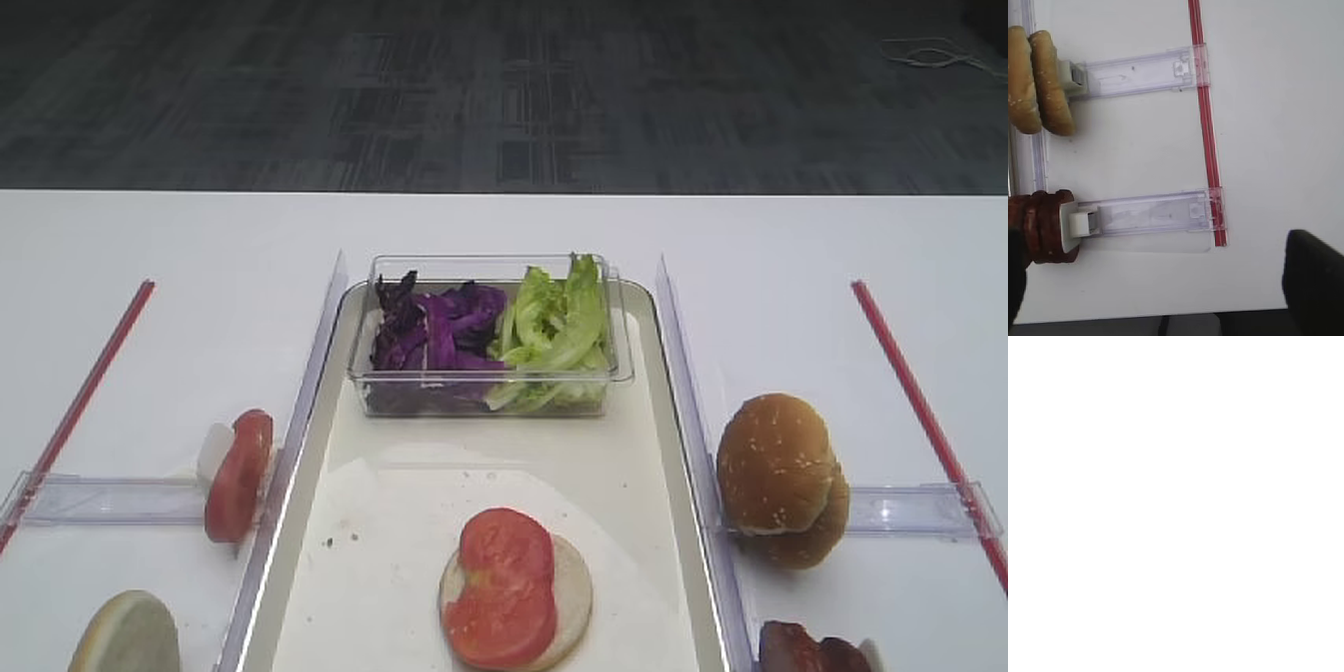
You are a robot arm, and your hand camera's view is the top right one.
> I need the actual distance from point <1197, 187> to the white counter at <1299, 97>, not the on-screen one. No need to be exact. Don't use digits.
Five inches.
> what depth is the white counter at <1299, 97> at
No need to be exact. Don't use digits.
Thirteen inches.
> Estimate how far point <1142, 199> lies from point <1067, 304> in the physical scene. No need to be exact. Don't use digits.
Five inches.
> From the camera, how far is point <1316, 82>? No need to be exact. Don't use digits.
Thirteen inches.
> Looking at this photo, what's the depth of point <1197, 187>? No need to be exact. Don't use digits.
Fourteen inches.
